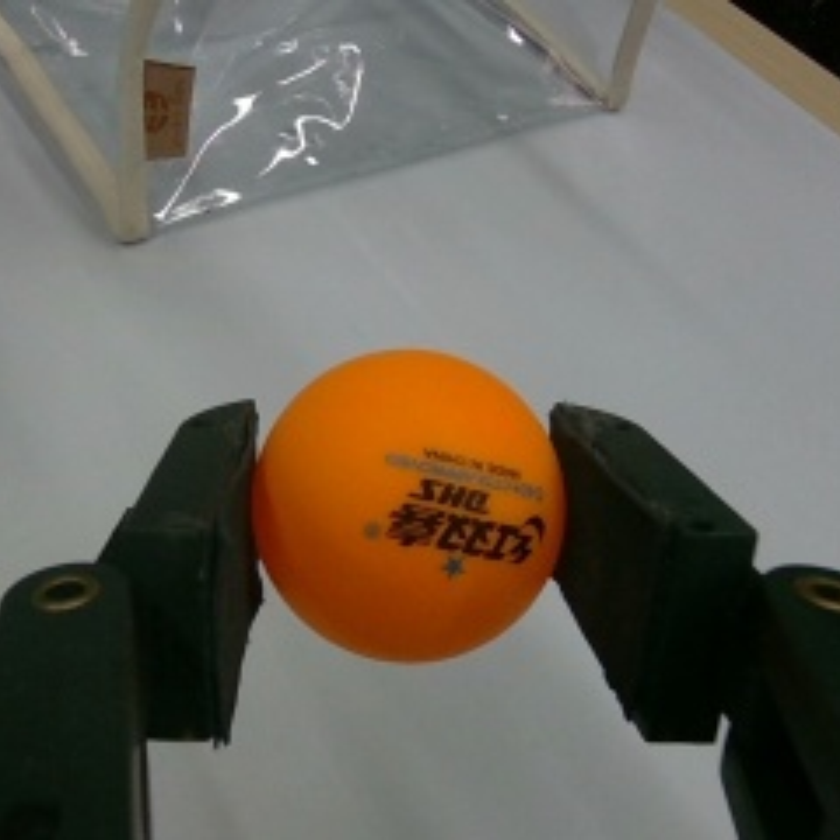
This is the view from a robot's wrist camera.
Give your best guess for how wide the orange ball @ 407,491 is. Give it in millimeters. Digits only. 31
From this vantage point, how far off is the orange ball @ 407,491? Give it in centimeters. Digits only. 6.8
